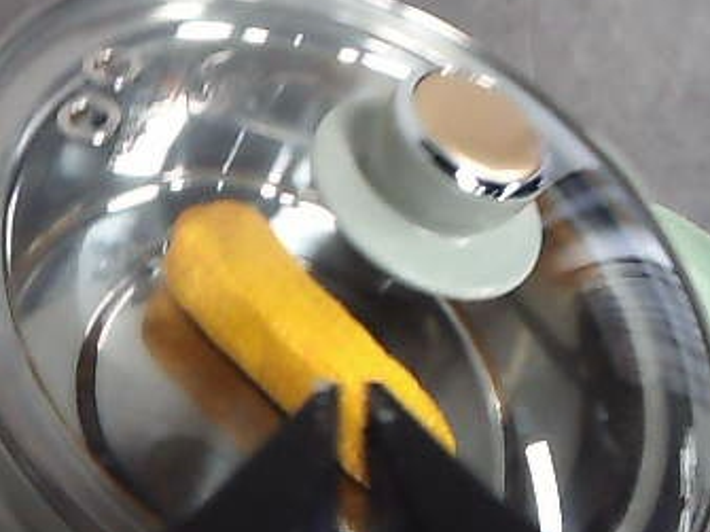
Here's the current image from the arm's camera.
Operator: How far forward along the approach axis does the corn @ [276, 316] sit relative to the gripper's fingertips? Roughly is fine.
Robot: 19 centimetres
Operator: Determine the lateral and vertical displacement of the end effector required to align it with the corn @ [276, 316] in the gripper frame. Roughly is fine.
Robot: 3 centimetres left, 7 centimetres down
